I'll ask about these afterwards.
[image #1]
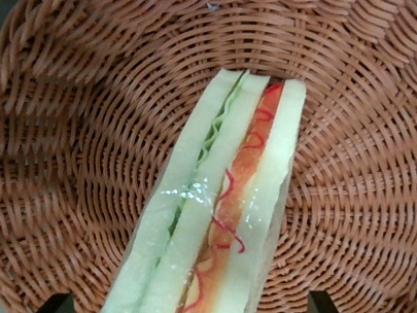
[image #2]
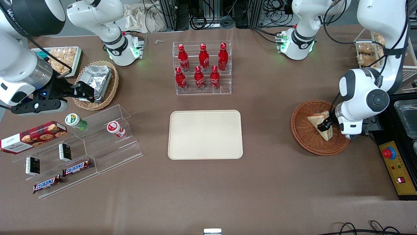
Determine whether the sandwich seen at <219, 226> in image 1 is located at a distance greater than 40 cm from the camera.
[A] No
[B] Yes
[A]
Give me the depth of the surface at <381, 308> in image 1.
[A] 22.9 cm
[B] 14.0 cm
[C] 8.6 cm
[A]
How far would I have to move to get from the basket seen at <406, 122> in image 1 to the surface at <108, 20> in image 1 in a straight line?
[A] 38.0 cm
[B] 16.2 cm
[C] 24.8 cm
[B]
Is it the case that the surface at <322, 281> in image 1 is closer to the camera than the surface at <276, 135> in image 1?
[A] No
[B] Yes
[A]
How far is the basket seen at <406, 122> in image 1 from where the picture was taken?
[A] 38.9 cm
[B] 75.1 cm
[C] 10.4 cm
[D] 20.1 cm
[D]
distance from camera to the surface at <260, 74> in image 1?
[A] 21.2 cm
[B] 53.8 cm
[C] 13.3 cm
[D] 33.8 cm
[A]
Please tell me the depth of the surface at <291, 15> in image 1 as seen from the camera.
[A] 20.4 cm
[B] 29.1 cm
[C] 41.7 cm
[A]
